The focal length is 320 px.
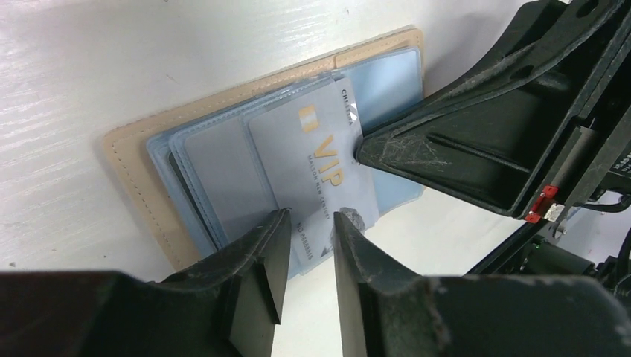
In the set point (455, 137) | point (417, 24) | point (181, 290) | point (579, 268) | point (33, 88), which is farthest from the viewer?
point (579, 268)

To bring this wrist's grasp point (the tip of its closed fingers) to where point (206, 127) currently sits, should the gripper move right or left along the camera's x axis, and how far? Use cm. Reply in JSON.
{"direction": "left", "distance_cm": 3.8}

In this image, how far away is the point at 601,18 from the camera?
0.405 ft

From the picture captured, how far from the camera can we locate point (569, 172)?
0.142 meters

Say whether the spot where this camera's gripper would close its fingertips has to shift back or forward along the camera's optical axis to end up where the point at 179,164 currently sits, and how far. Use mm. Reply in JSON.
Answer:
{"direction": "back", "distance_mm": 29}

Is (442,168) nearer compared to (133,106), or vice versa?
(133,106)

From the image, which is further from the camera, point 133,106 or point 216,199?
point 216,199

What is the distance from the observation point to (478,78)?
14.8 centimetres

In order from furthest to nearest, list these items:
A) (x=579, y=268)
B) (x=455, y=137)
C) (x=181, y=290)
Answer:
(x=579, y=268) → (x=455, y=137) → (x=181, y=290)

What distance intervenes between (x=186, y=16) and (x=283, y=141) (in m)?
0.058

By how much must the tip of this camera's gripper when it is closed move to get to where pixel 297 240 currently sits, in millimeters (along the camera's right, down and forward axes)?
(-7, 12, 11)

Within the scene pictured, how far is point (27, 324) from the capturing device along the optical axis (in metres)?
0.030

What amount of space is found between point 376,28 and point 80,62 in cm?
12.4

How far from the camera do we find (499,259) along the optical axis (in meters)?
0.350

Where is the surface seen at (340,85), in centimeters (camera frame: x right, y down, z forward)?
(0.9, -4.4, 14.6)

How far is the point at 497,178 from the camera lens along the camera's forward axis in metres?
0.153

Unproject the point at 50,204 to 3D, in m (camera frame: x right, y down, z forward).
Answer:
(-0.091, 0.008, 0.107)

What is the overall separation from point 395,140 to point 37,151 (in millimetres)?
135

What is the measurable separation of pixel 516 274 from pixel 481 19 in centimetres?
29.2

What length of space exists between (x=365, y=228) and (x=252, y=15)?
0.415 ft

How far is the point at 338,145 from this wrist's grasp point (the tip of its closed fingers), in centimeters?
3.7

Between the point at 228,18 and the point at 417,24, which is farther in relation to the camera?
the point at 417,24

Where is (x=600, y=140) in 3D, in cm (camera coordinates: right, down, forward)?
(11.8, -1.8, 13.5)

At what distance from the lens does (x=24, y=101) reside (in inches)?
3.74

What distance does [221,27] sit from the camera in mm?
118

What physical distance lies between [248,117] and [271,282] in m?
0.064

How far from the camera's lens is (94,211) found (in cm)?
11.5
